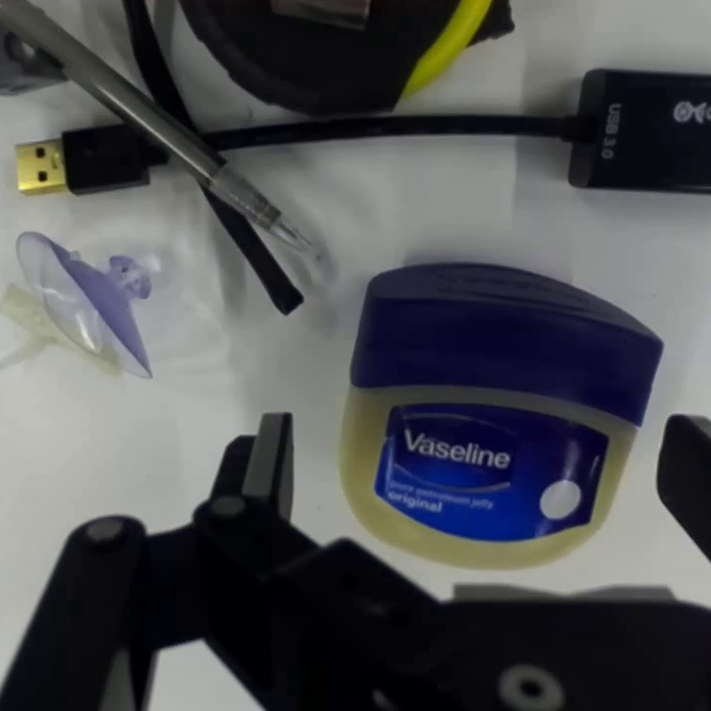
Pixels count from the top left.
How far is the grey pen at <190, 144> from me, looking through this camera, in m? Leave out the unit. Answer: 0.157
Roughly how long would you say the label at <489, 470> is, in m? Leave out the unit. Answer: 0.051
